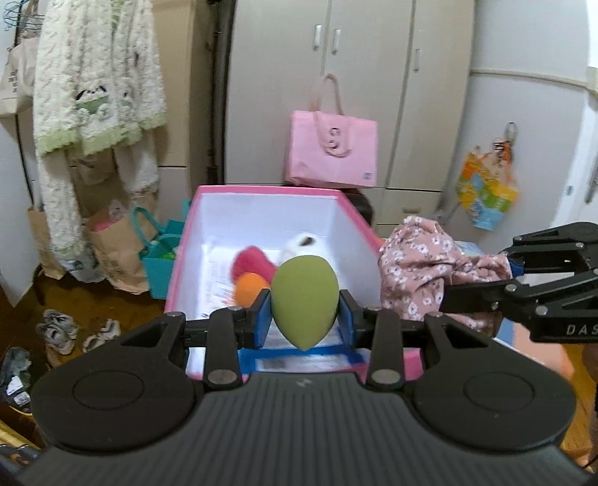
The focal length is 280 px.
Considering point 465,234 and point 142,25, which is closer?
point 142,25

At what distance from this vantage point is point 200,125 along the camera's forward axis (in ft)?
3.708

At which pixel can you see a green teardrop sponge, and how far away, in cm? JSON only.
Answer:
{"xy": [305, 299], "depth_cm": 13.8}

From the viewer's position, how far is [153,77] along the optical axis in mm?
783

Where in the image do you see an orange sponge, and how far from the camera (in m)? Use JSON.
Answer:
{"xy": [249, 288], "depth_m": 0.295}

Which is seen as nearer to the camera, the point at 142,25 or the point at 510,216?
the point at 142,25

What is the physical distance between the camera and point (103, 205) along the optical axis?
3.528ft

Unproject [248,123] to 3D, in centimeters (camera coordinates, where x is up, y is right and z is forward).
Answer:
(39.7, -19.7, 97.2)

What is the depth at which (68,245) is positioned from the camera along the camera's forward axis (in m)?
0.623

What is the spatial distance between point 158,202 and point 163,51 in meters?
0.683

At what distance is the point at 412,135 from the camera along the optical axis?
111.1 centimetres

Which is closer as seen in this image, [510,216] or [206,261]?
[206,261]

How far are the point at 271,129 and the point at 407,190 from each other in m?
0.692

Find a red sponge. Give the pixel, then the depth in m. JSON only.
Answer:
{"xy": [252, 262], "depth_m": 0.337}

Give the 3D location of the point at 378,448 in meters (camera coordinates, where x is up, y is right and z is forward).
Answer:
(-0.038, 0.013, 0.037)

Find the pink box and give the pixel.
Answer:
[359,217]

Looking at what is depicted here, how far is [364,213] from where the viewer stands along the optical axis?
0.994m

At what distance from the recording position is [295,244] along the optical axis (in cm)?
35.3

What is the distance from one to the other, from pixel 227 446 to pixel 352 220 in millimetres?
338

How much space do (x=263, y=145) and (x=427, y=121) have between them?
0.721 meters

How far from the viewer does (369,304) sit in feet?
1.029
